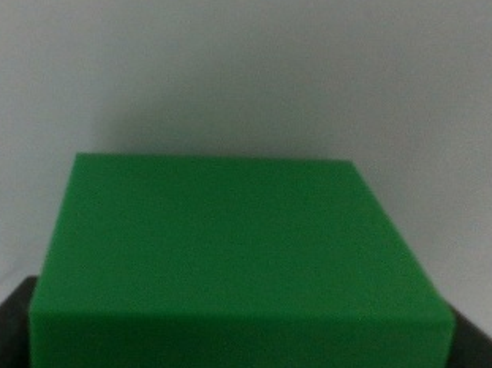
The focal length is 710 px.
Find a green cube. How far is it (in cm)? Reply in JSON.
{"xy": [239, 272], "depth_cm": 9.1}
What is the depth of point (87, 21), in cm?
12.2
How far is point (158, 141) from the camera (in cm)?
13.0
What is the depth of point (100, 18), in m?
0.122
